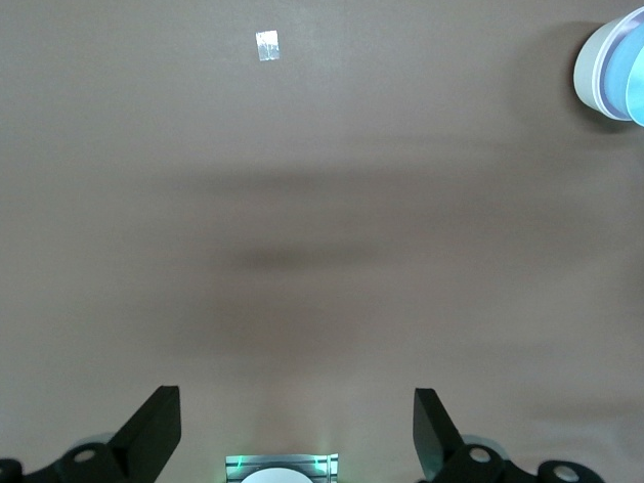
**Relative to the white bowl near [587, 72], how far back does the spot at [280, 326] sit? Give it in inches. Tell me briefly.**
4.5 inches.

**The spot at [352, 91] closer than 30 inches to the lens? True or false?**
True.

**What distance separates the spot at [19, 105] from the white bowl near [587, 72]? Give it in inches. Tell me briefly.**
It's about 26.4 inches.

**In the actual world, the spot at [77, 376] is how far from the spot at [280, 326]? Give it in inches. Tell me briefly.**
roughly 12.4 inches

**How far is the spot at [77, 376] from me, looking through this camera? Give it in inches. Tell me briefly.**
Roughly 23.2 inches from the viewpoint.

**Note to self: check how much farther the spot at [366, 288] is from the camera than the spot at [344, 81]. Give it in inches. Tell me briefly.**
Just about 3.4 inches.

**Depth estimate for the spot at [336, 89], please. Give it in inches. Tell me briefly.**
18.9 inches, roughly.

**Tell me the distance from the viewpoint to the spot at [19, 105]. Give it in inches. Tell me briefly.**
Close to 18.5 inches.

